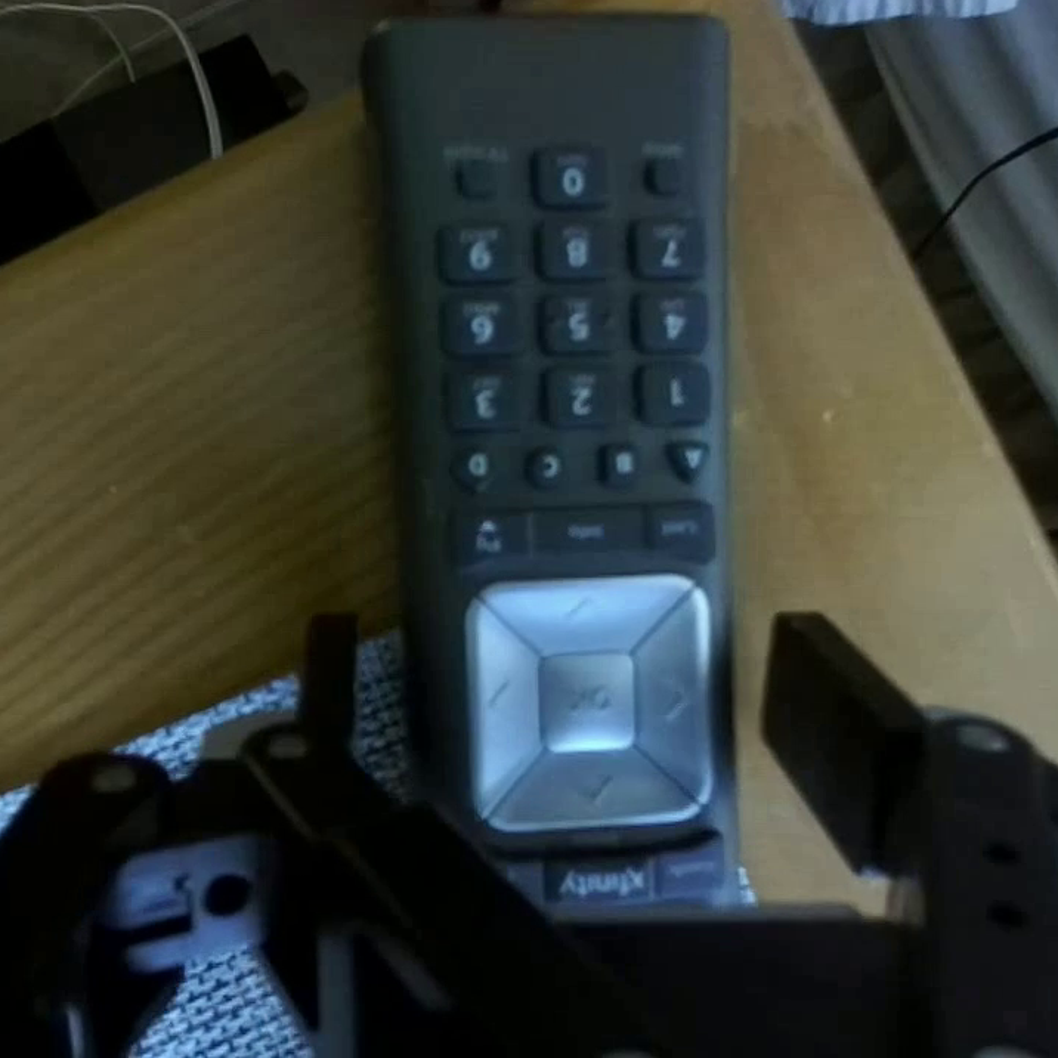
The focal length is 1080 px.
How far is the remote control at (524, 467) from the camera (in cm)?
15.1
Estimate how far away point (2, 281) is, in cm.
16.5
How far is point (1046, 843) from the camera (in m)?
0.096
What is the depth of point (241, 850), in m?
0.115
